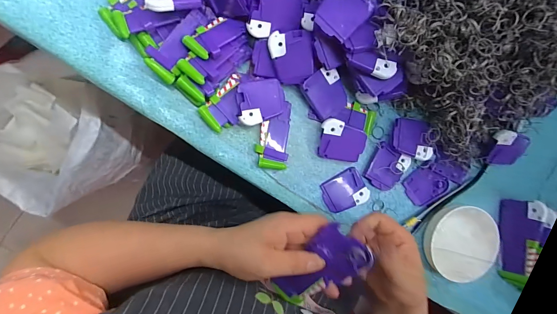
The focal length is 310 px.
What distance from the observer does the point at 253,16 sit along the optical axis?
0.349 metres

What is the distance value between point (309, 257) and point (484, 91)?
272 mm

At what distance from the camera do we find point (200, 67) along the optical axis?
357 mm

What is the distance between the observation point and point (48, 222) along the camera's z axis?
1.001m

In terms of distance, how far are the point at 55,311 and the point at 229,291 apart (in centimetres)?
14.2

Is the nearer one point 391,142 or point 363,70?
point 363,70

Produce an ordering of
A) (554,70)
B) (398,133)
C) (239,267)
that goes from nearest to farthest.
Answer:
1. (239,267)
2. (554,70)
3. (398,133)

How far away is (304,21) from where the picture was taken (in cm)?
37.1

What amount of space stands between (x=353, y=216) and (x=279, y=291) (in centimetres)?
15.1

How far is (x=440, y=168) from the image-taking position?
441 millimetres

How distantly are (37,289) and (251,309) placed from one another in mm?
180

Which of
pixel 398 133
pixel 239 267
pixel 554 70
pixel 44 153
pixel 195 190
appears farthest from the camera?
pixel 44 153

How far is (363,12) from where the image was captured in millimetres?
331

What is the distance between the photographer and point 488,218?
435 mm

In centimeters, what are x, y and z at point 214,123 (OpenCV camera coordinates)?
(-8.0, -4.1, 38.0)

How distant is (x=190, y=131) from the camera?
39.1 centimetres

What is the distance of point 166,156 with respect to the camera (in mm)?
589

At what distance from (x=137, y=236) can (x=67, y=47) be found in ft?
0.793

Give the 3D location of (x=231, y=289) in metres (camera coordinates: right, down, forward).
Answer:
(-0.046, 0.128, 0.297)

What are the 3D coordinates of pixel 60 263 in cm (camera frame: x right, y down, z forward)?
(-21.7, 10.6, 30.5)

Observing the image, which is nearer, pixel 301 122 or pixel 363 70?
pixel 363 70

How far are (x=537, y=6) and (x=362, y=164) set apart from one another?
246 millimetres
